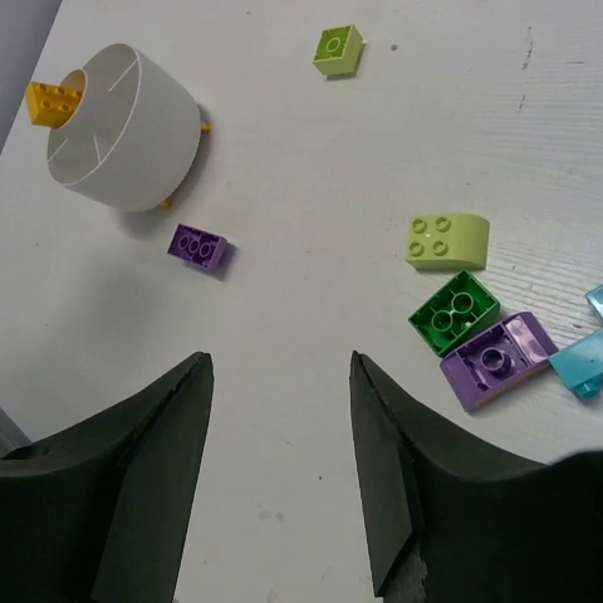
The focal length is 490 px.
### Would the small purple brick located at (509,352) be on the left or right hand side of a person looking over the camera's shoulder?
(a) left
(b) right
b

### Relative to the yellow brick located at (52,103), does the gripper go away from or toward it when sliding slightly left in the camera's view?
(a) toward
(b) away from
a

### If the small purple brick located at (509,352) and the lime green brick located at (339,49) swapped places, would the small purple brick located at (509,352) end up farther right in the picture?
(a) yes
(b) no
b

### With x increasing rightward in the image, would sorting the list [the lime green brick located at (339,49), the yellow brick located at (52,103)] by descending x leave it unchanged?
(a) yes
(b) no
a

